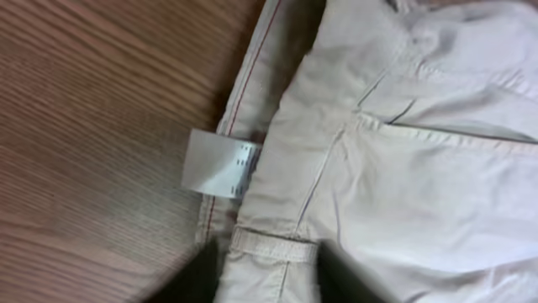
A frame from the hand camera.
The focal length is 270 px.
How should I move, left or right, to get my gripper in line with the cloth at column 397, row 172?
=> Right
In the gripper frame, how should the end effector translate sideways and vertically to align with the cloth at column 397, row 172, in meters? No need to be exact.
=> Right 0.11 meters, then down 0.04 meters
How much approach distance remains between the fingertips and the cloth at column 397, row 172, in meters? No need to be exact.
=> 0.13 meters
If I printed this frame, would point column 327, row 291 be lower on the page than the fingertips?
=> Yes
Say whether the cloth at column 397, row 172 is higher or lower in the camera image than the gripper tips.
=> Higher
